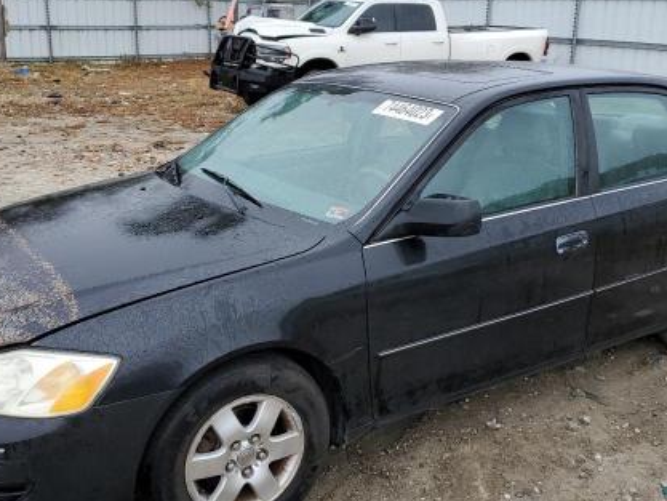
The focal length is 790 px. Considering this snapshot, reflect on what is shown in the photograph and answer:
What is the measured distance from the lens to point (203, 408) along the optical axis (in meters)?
2.55

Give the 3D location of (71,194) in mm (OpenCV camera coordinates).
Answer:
(-1202, -256, 3622)

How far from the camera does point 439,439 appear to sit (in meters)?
3.51

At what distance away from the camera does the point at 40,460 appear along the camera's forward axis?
2335 millimetres

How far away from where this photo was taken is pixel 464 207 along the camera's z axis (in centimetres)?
284

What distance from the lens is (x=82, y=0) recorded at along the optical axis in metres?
23.2

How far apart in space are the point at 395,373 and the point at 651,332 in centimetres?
172

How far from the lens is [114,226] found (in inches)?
121

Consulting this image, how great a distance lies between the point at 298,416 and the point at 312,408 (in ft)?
0.20

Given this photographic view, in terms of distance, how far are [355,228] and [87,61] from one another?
22591 millimetres

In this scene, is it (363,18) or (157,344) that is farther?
(363,18)

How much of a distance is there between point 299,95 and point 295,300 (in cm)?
159

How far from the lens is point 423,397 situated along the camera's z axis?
10.3 ft

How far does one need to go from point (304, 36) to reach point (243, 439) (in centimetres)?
1075

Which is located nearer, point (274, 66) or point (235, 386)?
point (235, 386)

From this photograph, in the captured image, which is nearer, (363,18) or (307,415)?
(307,415)

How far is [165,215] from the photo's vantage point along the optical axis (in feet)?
10.4

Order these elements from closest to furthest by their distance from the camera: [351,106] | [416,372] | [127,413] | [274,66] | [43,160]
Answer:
[127,413]
[416,372]
[351,106]
[43,160]
[274,66]

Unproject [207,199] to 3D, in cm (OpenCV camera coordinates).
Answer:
(-53, -22, 333)

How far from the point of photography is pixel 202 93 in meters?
16.8

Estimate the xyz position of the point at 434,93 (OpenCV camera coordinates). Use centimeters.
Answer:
(44, -68, 342)

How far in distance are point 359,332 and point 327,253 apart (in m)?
0.31

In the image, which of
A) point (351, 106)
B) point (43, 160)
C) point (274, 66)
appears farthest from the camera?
point (274, 66)
